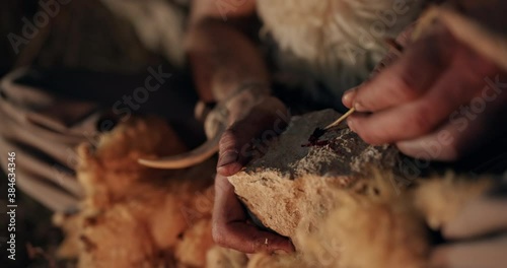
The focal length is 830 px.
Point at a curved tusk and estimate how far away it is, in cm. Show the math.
Location: (187, 156)
Edges: (140, 163), (224, 130)
Apparent size = √((224 − 140)² + (163 − 130)²) = 90 px
Real size ≈ 10.0 cm
Distance from the camera = focal length × real size / apparent size = 830 × 10.0 / 90 = 92.2 cm
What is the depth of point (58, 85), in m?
1.118
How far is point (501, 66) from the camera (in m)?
0.620
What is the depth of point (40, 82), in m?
1.112
